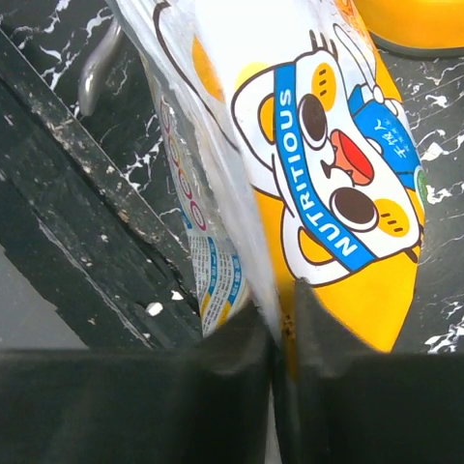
Question: How far do I need to slide sideways to line up with the yellow double bowl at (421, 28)? Round it. Say it as you would aloud.
Answer: twelve centimetres to the right

Question: how far do the fingers have to go forward to get to the yellow double bowl
Round it. Say it as you would aloud.
Answer: twenty-seven centimetres

